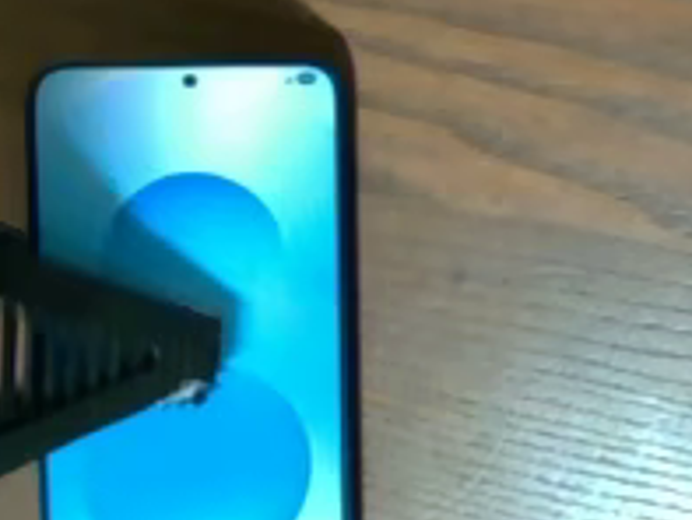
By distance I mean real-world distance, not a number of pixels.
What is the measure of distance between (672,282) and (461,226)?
54 mm

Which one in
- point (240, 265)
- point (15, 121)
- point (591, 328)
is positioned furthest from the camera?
point (15, 121)

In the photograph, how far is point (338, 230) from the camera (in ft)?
0.949

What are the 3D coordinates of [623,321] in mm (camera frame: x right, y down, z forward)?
(65, 14, 261)

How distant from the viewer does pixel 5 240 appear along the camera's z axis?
0.846 feet

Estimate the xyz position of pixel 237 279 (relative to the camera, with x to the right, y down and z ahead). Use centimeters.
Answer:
(-2.6, 0.4, 28.8)

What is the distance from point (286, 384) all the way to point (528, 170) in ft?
0.266

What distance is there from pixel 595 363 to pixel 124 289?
11.0 centimetres

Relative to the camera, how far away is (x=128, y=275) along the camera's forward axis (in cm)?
28.5

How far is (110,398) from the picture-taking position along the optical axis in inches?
10.54

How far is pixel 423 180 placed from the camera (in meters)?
0.284

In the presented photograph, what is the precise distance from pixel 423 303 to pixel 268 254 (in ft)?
0.132

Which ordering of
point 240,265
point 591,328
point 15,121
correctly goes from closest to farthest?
point 591,328 → point 240,265 → point 15,121

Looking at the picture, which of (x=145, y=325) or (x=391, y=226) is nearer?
(x=145, y=325)

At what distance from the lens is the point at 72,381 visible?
262 mm

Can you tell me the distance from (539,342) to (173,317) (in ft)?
0.282

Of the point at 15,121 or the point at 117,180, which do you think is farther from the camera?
the point at 15,121

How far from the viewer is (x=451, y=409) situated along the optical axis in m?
0.289

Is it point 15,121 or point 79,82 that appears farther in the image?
point 15,121

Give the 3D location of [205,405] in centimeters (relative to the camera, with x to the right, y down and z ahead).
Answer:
(-3.3, 3.5, 29.1)

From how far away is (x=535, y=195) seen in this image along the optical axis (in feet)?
0.881

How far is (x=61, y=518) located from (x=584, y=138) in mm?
155

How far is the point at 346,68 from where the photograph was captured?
29.1 centimetres
